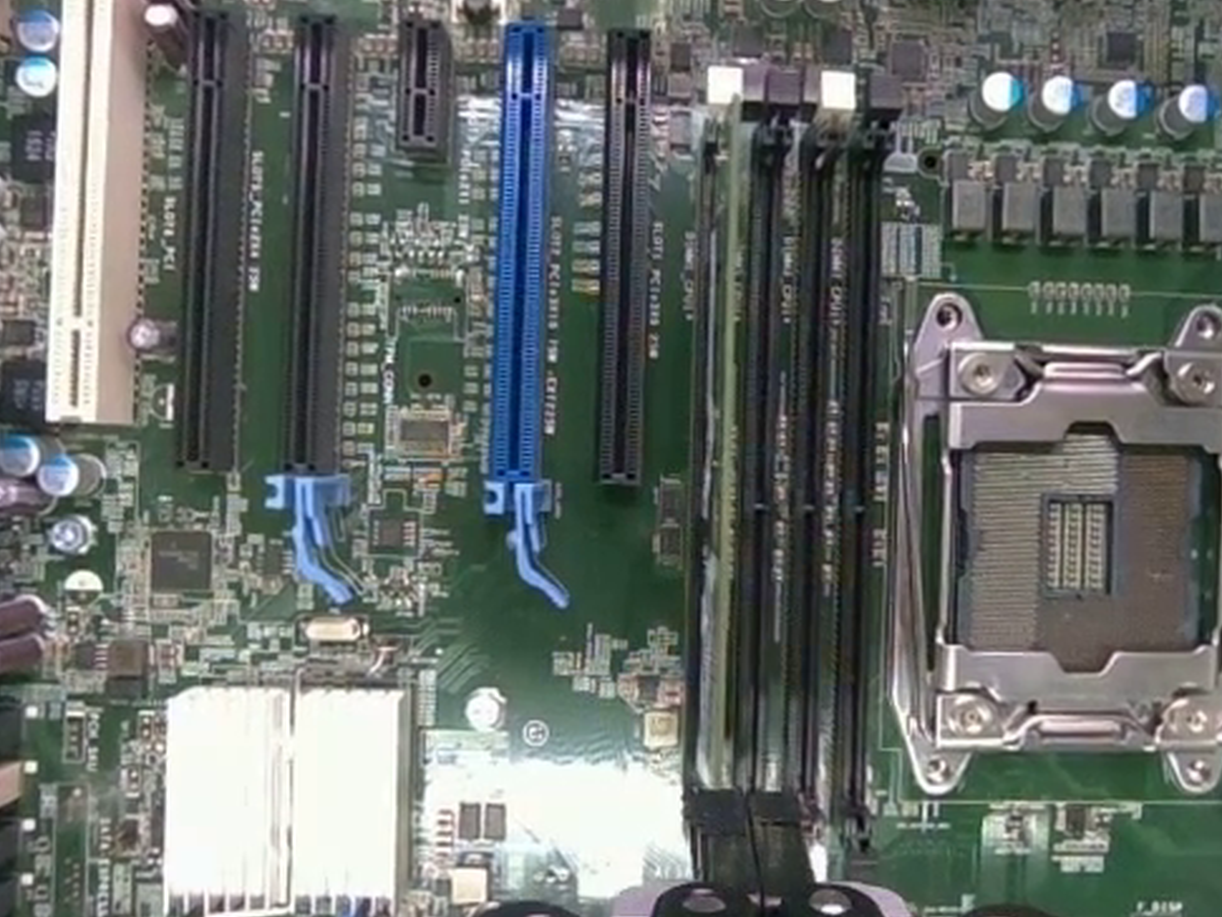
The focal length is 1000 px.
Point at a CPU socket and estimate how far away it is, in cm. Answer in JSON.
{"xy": [1079, 568], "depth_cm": 20.5}
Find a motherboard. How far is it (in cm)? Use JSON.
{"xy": [626, 328], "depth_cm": 20.2}
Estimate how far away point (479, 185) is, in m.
0.202
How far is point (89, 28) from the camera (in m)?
0.186
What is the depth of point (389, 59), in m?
0.202
